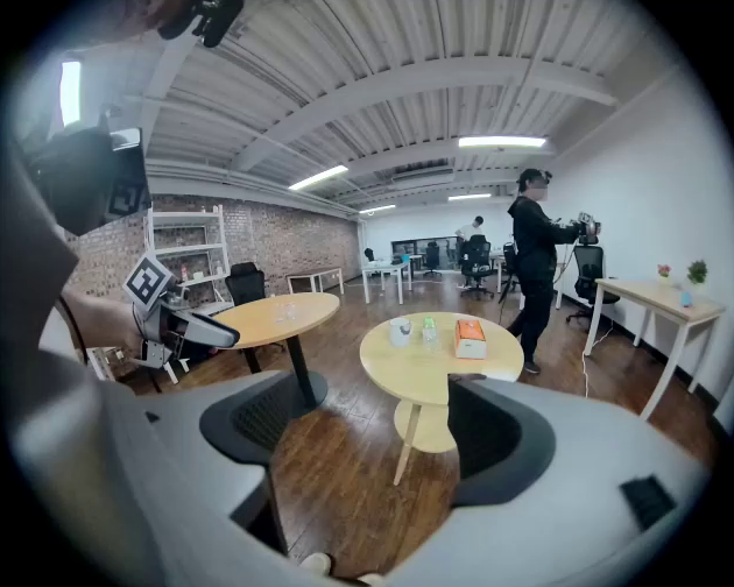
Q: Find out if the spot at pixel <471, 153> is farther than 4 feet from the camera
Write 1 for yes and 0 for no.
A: 1
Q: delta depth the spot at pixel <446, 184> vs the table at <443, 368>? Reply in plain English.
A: Looks like 12.2 feet.
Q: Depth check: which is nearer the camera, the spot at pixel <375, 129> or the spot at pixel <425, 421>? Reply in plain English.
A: That would be the spot at pixel <425, 421>.
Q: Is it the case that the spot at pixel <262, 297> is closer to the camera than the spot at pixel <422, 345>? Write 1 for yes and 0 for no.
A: 0
